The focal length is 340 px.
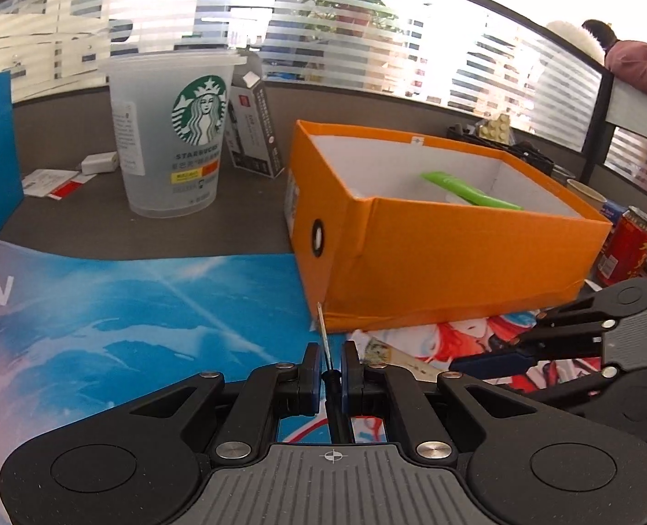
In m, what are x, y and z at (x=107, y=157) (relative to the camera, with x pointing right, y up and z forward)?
(-0.331, 0.161, 0.431)

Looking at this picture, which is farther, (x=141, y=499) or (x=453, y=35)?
(x=453, y=35)

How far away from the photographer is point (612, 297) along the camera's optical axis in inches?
5.96

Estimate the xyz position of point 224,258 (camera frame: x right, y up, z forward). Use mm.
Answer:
(-89, 4, 299)

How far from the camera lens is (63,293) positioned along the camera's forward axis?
224 millimetres

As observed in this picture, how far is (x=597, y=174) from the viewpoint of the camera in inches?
22.87

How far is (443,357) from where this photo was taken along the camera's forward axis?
9.16 inches

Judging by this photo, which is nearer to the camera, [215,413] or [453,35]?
[215,413]

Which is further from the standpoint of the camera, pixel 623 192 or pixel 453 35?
pixel 623 192

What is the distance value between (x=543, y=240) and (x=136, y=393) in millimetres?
309

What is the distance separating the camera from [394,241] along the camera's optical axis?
0.664ft

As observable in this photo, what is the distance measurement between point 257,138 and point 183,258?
0.203 m

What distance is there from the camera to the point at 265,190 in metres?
0.436

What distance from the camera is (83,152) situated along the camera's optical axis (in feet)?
1.458

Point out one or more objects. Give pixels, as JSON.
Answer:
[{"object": "thin screwdriver", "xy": [326, 340]}]

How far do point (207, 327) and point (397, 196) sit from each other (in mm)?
284

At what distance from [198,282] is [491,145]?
48.1 centimetres

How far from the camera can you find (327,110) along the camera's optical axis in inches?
19.05
